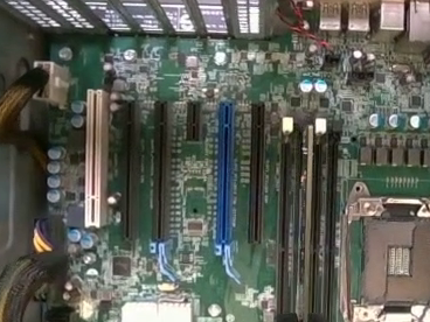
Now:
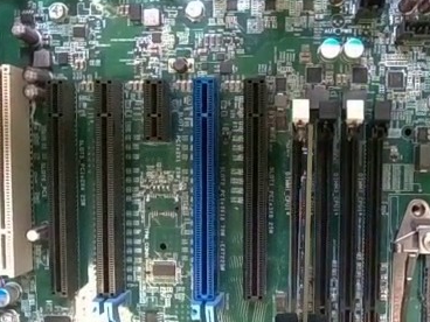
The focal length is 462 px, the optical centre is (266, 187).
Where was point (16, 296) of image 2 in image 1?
[95, 243]
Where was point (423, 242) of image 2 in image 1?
[362, 208]
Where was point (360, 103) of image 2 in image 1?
[324, 120]
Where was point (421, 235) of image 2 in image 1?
[361, 204]
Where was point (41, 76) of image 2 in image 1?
[120, 97]
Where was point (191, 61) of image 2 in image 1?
[216, 90]
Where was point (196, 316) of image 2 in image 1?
[219, 253]
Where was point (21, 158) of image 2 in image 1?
[105, 150]
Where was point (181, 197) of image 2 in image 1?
[208, 178]
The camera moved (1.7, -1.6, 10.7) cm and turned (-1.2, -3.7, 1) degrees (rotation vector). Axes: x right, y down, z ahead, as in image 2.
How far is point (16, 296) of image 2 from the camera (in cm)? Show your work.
Same point in image 1: (95, 243)
Lens distortion: small
Corrected for the turn = (95, 243) rotated by (1.2, 3.7, -1) degrees = (129, 235)
Parallax in x = 129 - 16 = 113 px
Pixels from centre = 129 - 266 = -137 px
Depth = (focal length · move right - pixels from centre · move ahead) / parallax = (462 · 1.7 - (-137) · 10.7) / 113 = (785.4 - (-1465.9)) / 113 = 2251.3 / 113 = 19.9 cm
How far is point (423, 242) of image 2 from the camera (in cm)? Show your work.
Same point in image 1: (362, 208)
Lens distortion: small
Corrected for the turn = (362, 208) rotated by (1.2, 3.7, -1) degrees = (394, 197)
Parallax in y = 197 - 242 = -45 px
Pixels from centre = 197 - 187 = 10 px
Depth = (focal length · move down - pixels from centre · move ahead) / parallax = (462 · (-1.6) - 10 · 10.7) / (-45) = (-739.2 - 107) / (-45) = -846.2 / (-45) = 18.8 cm
